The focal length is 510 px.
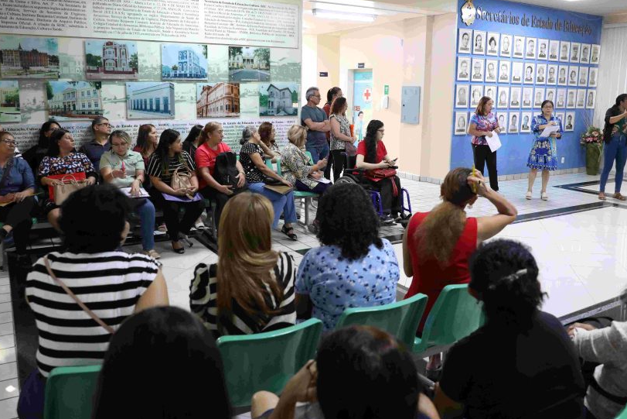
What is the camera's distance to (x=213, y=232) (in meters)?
5.70

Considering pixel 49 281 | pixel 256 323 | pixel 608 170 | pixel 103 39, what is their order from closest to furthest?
pixel 49 281 → pixel 256 323 → pixel 103 39 → pixel 608 170

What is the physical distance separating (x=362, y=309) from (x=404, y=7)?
288 inches

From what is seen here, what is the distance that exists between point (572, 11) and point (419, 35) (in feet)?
11.4

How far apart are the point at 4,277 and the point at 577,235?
19.6 ft

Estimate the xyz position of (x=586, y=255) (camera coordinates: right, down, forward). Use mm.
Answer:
(2841, 473, 5300)

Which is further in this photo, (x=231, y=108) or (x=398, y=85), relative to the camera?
(x=398, y=85)

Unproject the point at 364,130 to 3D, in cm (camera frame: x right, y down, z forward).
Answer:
(122, -189, 1215)

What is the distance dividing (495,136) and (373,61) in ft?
13.4

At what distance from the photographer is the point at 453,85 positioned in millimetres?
8850

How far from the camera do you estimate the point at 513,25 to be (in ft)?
30.8

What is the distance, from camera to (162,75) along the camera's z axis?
6.16 metres

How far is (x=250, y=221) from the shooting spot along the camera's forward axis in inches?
78.6

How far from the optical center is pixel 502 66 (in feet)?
30.8

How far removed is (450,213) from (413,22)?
7.77m

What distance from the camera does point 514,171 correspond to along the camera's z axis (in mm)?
10022

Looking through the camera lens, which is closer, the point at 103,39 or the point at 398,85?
the point at 103,39

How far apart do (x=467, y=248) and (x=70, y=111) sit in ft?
16.0

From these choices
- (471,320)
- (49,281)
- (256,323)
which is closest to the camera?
(49,281)

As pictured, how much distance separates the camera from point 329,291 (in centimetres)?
225

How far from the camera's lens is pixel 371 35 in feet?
36.0

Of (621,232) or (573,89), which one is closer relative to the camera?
(621,232)

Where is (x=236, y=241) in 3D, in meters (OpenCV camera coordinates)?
(-0.30, 0.12, 2.00)
